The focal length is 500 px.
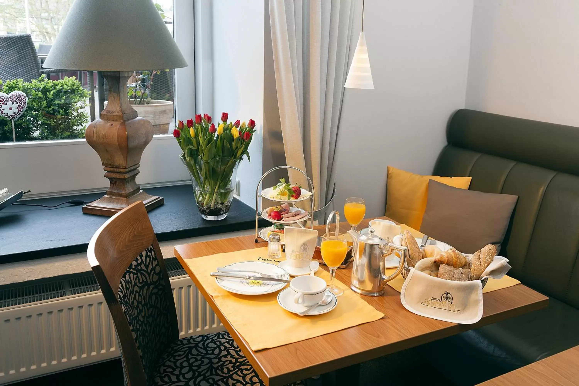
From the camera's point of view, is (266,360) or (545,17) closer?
(266,360)

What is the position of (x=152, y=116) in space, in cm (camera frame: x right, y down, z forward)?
(-66, -37, 240)

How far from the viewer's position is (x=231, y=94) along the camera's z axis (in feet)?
7.63

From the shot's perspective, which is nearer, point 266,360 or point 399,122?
point 266,360

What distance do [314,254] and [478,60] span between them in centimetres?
159

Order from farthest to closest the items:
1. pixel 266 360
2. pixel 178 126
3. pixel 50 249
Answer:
1. pixel 178 126
2. pixel 50 249
3. pixel 266 360

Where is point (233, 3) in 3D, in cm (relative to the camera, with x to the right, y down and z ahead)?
(-25, -83, 219)

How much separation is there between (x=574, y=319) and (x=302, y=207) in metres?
1.11

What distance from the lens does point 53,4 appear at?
213 cm

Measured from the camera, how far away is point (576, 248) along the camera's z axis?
194 centimetres

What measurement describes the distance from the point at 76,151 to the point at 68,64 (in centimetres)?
59

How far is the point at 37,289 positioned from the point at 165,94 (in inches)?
43.3

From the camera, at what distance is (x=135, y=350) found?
46.1 inches

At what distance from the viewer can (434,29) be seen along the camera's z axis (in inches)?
99.3

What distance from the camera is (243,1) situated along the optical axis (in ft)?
6.95

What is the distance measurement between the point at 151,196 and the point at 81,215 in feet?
0.96

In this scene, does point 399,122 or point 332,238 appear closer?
point 332,238

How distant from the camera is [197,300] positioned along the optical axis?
6.74 ft

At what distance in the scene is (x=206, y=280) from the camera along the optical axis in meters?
1.42

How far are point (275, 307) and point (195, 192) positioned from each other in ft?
2.75

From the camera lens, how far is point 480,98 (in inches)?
103

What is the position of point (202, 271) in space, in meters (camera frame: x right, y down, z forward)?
(-0.26, 0.23, 1.48)

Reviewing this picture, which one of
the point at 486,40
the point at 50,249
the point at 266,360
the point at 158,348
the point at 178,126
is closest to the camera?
the point at 266,360
